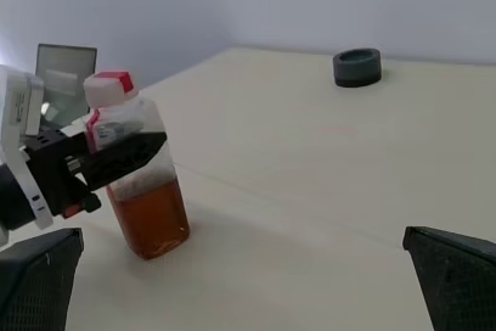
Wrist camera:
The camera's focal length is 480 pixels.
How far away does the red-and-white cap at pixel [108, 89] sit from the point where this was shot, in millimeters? 378
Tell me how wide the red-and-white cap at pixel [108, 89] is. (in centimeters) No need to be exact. 4
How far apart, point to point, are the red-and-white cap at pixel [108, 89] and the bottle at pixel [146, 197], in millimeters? 94
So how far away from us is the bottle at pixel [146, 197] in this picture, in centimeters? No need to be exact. 41
